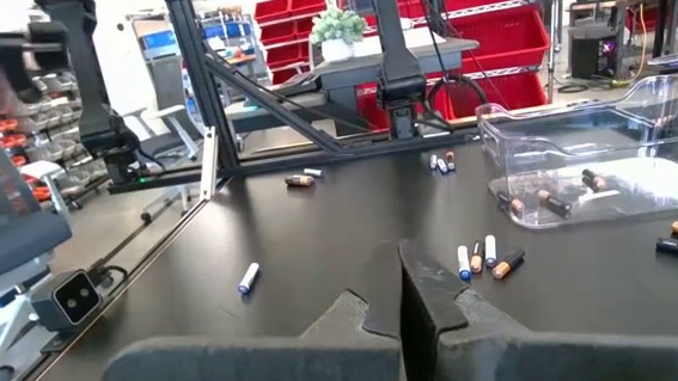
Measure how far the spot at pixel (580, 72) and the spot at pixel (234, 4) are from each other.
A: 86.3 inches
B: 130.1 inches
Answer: B
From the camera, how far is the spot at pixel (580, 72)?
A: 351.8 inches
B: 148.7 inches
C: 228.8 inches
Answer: B
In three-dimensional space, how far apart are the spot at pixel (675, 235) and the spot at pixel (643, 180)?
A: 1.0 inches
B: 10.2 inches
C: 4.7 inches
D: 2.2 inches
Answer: C
